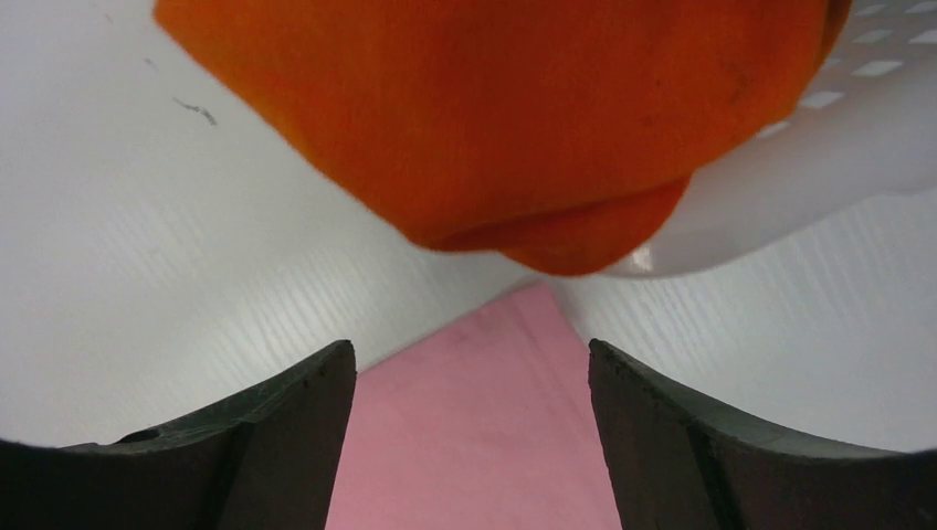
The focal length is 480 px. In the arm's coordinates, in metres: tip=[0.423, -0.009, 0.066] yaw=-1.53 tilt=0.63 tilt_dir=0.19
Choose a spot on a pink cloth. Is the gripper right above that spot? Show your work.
Pink cloth: at (473, 452)
Where the gripper would land: (485, 313)
Offset right in the image ≈ -0.006 m
Offset up in the image ≈ -0.065 m
Image right, in the arm's axes = (cos(yaw), sin(yaw)) = (cos(-1.53), sin(-1.53)) = (0.041, -0.999)
Image up, in the arm's axes = (-sin(yaw), cos(yaw)) = (0.999, 0.041)
Move = offset right · image right + offset up · image up = -0.006 · (0.041, -0.999) + (-0.065) · (0.999, 0.041) = (-0.065, 0.003) m
New position = tip + move = (0.423, -0.009) + (-0.065, 0.003) = (0.358, -0.006) m
Distance to move = √((-0.065)² + 0.003²) = 0.065 m
Lined up (within 0.02 m)? 0.065 ≥ 0.02, so no
